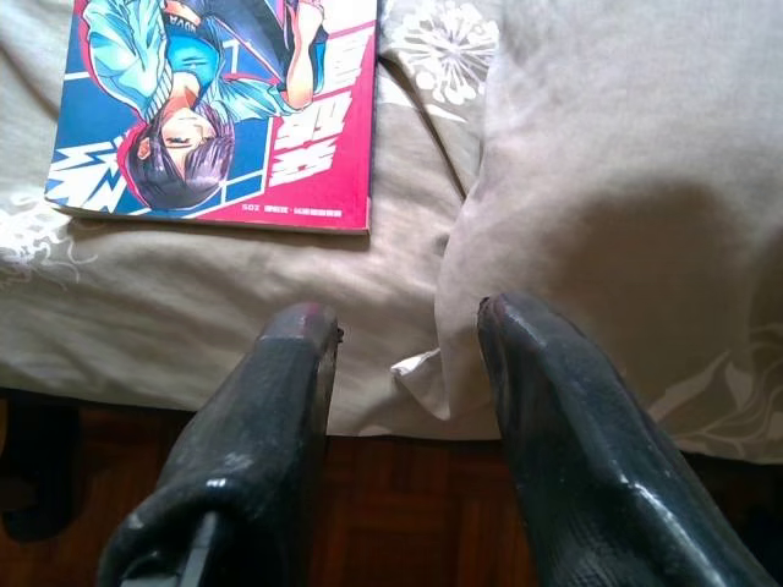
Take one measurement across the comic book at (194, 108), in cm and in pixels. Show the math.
Real size ~ 14.7 cm
Edges: (62, 102), (372, 117)
Apparent size = sqrt((372 - 62)**2 + (117 - 102)**2) = 310 px
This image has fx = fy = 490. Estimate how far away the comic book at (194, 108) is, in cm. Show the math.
Depth = focal length * real size / apparent size = 490 * 14.7 / 310 = 23.2 cm
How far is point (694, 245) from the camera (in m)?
0.162
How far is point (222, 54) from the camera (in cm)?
24.4
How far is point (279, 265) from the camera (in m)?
0.238
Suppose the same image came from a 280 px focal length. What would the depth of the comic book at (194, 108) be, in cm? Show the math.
Depth = focal length * real size / apparent size = 280 * 14.7 / 310 = 13.3 cm
